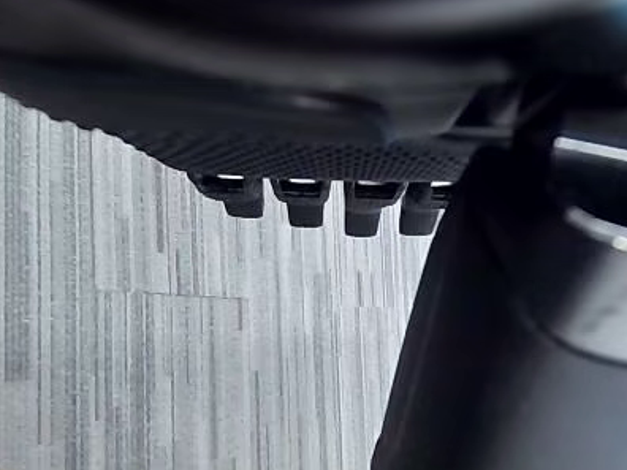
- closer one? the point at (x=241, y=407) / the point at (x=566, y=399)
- The point at (x=566, y=399).
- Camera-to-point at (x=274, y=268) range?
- 1.08 meters.
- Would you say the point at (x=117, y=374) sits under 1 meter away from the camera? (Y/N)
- Y.
